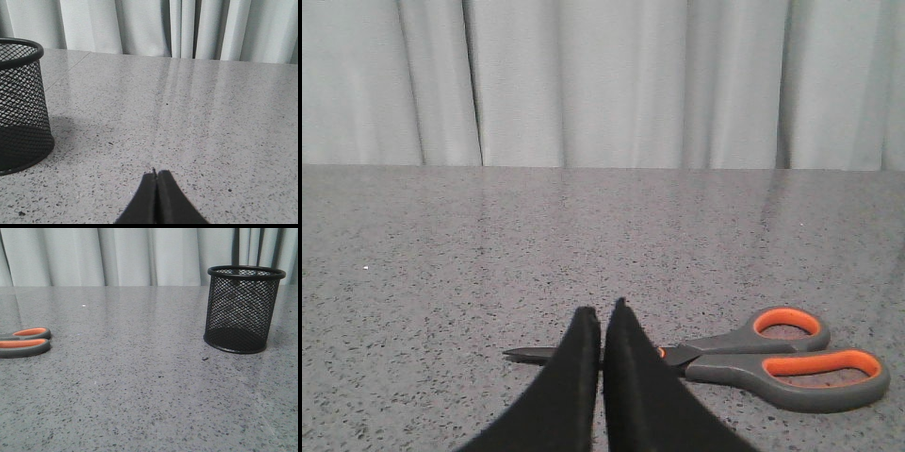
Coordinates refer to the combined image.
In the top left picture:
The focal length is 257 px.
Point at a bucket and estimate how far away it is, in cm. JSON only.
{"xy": [13, 105], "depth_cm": 20.3}
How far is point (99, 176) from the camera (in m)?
0.23
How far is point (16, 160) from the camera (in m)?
0.22
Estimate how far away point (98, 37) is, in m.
0.59
